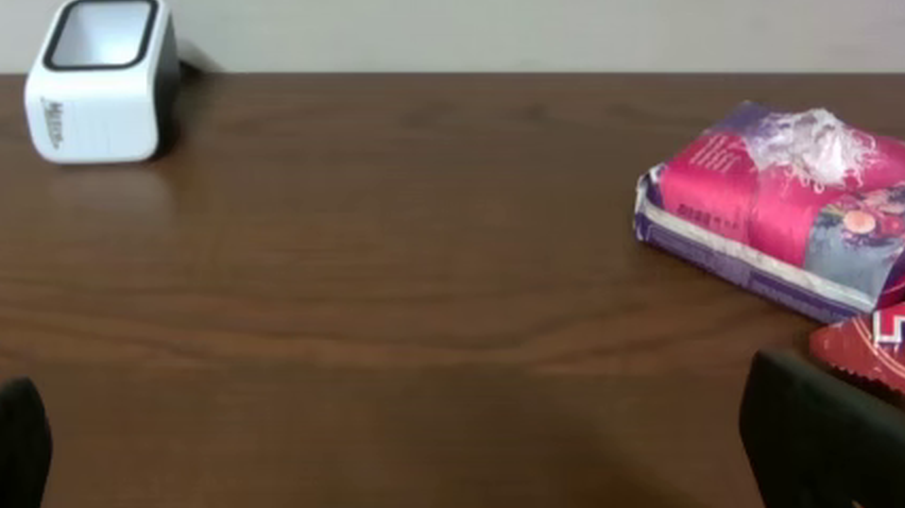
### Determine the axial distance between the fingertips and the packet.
22.5 cm.

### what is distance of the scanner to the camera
45.9 cm.

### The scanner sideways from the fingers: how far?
Left: 18.8 cm.

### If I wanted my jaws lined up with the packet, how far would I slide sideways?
Right: 20.3 cm.

